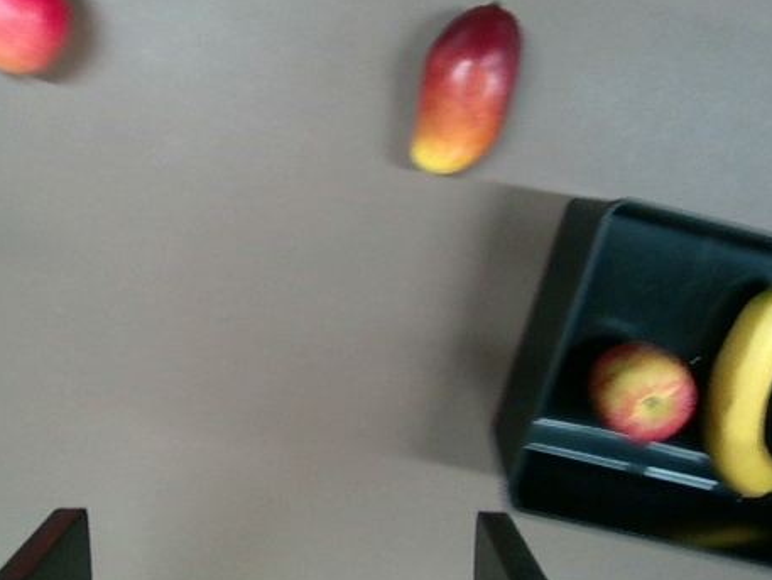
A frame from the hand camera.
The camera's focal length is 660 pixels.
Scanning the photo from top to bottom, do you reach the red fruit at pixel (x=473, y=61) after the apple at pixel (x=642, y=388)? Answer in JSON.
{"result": "no"}
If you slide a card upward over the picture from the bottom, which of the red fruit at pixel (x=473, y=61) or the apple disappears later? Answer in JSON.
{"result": "the red fruit"}
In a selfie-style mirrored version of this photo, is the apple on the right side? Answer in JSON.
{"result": "no"}
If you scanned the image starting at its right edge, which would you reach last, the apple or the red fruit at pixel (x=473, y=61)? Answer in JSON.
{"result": "the red fruit"}
